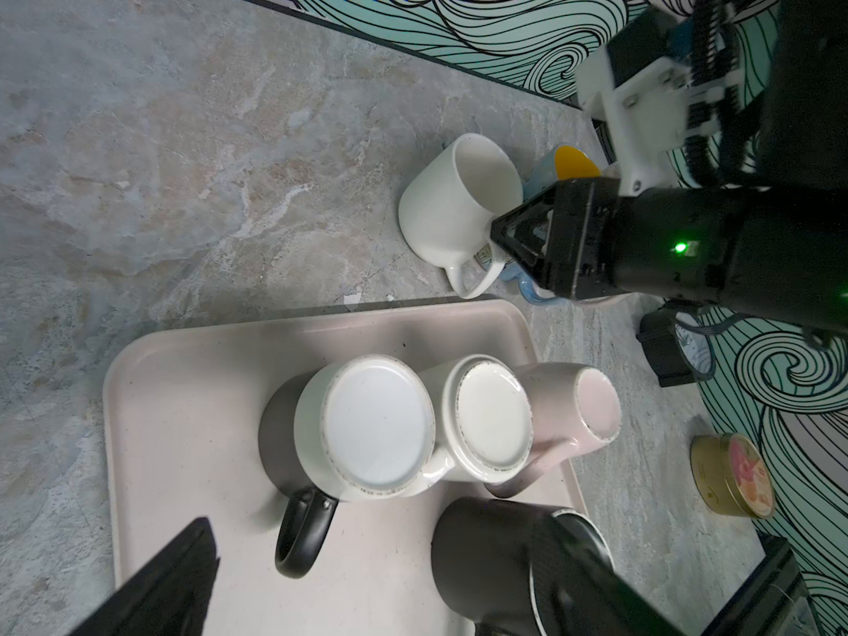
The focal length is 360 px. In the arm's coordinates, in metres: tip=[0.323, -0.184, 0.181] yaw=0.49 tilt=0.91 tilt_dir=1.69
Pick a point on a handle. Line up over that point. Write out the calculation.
Handle: pixel (309, 513)
Spot straight below the gripper: (259, 499)
Gap right in the picture ≈ 0.017 m
Gap up in the picture ≈ -0.004 m
Picture right, in the arm's axes = (cos(yaw), sin(yaw)) = (cos(0.49), sin(0.49)) = (0.882, 0.471)
Picture up, in the arm's axes = (-sin(yaw), cos(yaw)) = (-0.471, 0.882)
Move = gap right * picture right + gap up * picture up = 0.017 * (0.882, 0.471) + (-0.004) * (-0.471, 0.882) = (0.017, 0.004) m
Target = tip + move = (0.323, -0.184) + (0.017, 0.004) = (0.340, -0.180) m
Distance to move = sqrt(0.017^2 + 0.004^2) = 0.017 m
Lined up to begin with (within 0.02 m)? 0.017 < 0.02, so yes
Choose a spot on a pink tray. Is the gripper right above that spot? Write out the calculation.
Pink tray: pixel (189, 385)
Spot straight below the gripper: (259, 499)
Gap right in the picture ≈ -0.053 m
Gap up in the picture ≈ 0.067 m
Picture right, in the arm's axes = (cos(yaw), sin(yaw)) = (cos(0.49), sin(0.49)) = (0.882, 0.471)
Picture up, in the arm's axes = (-sin(yaw), cos(yaw)) = (-0.471, 0.882)
Move = gap right * picture right + gap up * picture up = -0.053 * (0.882, 0.471) + 0.067 * (-0.471, 0.882) = (-0.078, 0.034) m
Target = tip + move = (0.323, -0.184) + (-0.078, 0.034) = (0.245, -0.150) m
Distance to move = sqrt((-0.078)^2 + 0.034^2) = 0.085 m
Lined up (within 0.02 m)? 0.085 >= 0.02, so no
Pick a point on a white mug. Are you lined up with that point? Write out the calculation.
White mug: pixel (479, 398)
Spot straight below the gripper: (259, 499)
Gap right in the picture ≈ 0.126 m
Gap up in the picture ≈ 0.058 m
Picture right, in the arm's axes = (cos(yaw), sin(yaw)) = (cos(0.49), sin(0.49)) = (0.882, 0.471)
Picture up, in the arm's axes = (-sin(yaw), cos(yaw)) = (-0.471, 0.882)
Move = gap right * picture right + gap up * picture up = 0.126 * (0.882, 0.471) + 0.058 * (-0.471, 0.882) = (0.084, 0.111) m
Target = tip + move = (0.323, -0.184) + (0.084, 0.111) = (0.407, -0.073) m
Distance to move = sqrt(0.084^2 + 0.111^2) = 0.139 m
Lined up (within 0.02 m)? 0.139 >= 0.02, so no
